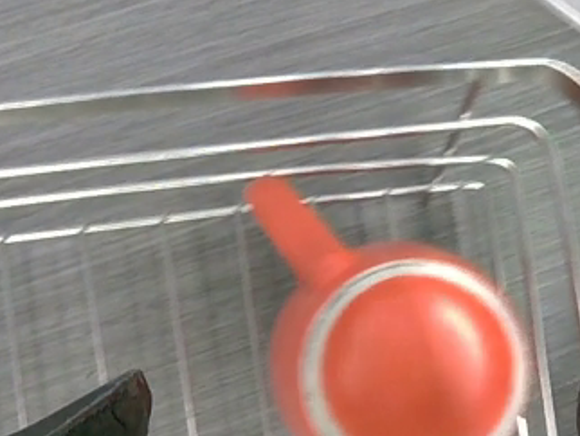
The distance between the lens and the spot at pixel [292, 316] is 184 mm.
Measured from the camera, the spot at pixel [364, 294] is 173 mm away.
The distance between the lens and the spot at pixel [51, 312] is 302 mm.
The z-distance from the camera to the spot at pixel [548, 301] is 300 mm.
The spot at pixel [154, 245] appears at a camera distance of 307 mm.
